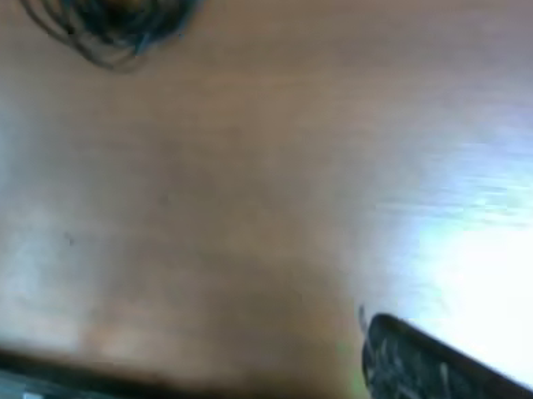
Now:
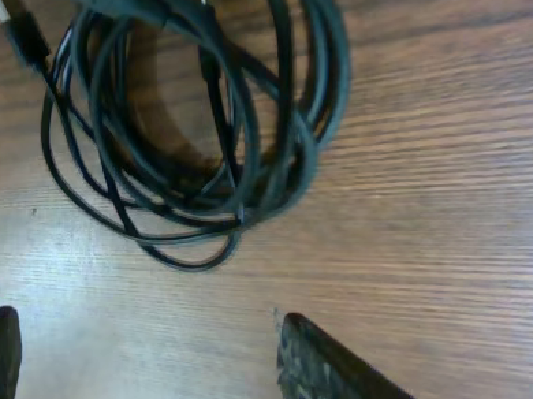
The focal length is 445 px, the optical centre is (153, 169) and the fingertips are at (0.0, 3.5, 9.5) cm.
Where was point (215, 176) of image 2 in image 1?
[136, 17]
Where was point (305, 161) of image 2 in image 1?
[187, 8]
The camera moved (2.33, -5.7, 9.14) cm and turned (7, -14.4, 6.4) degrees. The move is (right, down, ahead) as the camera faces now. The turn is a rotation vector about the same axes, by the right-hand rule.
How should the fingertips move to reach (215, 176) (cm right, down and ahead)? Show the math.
In image 1: (136, 17)
Lens distortion: small
Corrected for the turn = (136, 17) rotated by (-7, 14.4, -6.4) degrees = (234, 70)
Disparity in y = 70 - 176 = -106 px
Pixels from centre = 70 - 169 = -99 px
Depth = (focal length * move down - pixels from centre * move ahead) / disparity = (445 * (-5.7) - (-99) * 9.14) / (-106) = (-2536.5 - (-904.86)) / (-106) = -1631.64 / (-106) = 15.4 cm
Right of the camera = (x - centre x) * depth / focal length = (215 - 153) * 15.4 / 445 = 2.1 cm
Down from the camera = (y - centre y) * depth / focal length = (176 - 169) * 15.4 / 445 = 0.2 cm
From the fingertips = (right, down, depth) - fingertips = (2.1, 0.2, 15.4) - (0.0, 3.5, 9.5) = (2.1, -3.3, 5.9) cm
Is that point where the fingertips would close? no
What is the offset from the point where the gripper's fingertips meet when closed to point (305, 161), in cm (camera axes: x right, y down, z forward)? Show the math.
In image 1: (187, 8)
Lens distortion: small
Corrected for the turn = (187, 8) rotated by (-7, 14.4, -6.4) degrees = (285, 52)
Disparity in y = 52 - 161 = -109 px
Pixels from centre = 52 - 169 = -117 px
Depth = (focal length * move down - pixels from centre * move ahead) / disparity = (445 * (-5.7) - (-117) * 9.14) / (-109) = (-2536.5 - (-1069.38)) / (-109) = -1467.12 / (-109) = 13.5 cm
Right of the camera = (x - centre x) * depth / focal length = (305 - 153) * 13.5 / 445 = 4.6 cm
Down from the camera = (y - centre y) * depth / focal length = (161 - 169) * 13.5 / 445 = -0.2 cm
From the fingertips = (right, down, depth) - fingertips = (4.6, -0.2, 13.5) - (0.0, 3.5, 9.5) = (4.6, -3.7, 4.0) cm
Is that point where the fingertips would close? no
